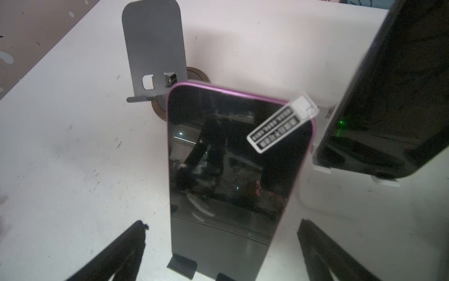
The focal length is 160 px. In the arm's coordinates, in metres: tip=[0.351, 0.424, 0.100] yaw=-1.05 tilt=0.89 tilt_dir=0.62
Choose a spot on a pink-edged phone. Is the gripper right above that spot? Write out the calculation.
Pink-edged phone: pixel (238, 170)
Spot straight below the gripper: (225, 228)
Gap right in the image ≈ 0.010 m
Gap up in the image ≈ 0.027 m
Image right, in the arm's axes = (cos(yaw), sin(yaw)) = (cos(-1.05), sin(-1.05)) = (0.498, -0.867)
Image up, in the arm's axes = (-sin(yaw), cos(yaw)) = (0.867, 0.498)
Move = gap right × image right + gap up × image up = 0.010 × (0.498, -0.867) + 0.027 × (0.867, 0.498) = (0.028, 0.005) m
Target = tip + move = (0.351, 0.424) + (0.028, 0.005) = (0.379, 0.429) m
Length of the move = √(0.028² + 0.005²) = 0.028 m
Lined up (within 0.02 m)? 0.028 ≥ 0.02, so no
